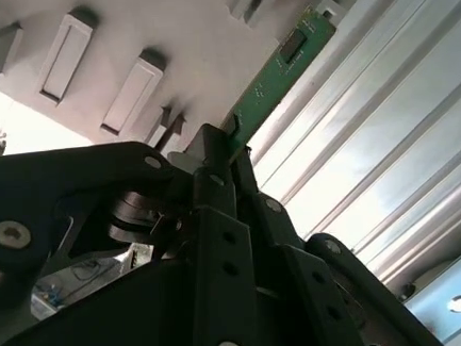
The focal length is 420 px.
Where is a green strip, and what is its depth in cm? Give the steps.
Position in the image: (289, 63)
Edge pixels: (231, 139), (323, 17)
Apparent size = sqrt((323 - 231)**2 + (139 - 17)**2) = 153 px
Real size ~ 5.2 cm
Distance from the camera = focal length * real size / apparent size = 420 * 5.2 / 153 = 14.3 cm
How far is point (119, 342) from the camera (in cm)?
6.8
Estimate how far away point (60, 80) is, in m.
0.263
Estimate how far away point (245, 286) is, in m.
0.082
